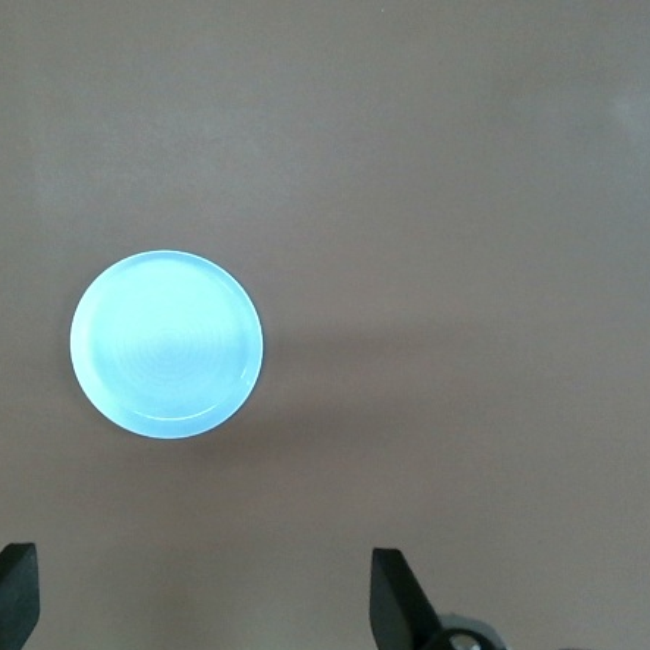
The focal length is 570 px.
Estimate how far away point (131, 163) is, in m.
0.53
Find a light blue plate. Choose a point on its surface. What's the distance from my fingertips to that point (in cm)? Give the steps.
Where the fingertips would meet: at (209, 561), depth ≈ 16.4 cm
Light blue plate: at (168, 344), depth ≈ 55.8 cm
Ahead = object depth − fingertip depth = 55.8 − 16.4 = 39.4 cm
Right of the fingertips ≈ -6.7 cm
Down from the fingertips ≈ -7.0 cm
Total distance = √(ahead² + right² + down²) = √(39.4² + (-6.7)² + (-7.0)²) = 40.6 cm
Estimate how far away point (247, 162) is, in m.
0.53
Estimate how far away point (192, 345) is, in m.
0.56
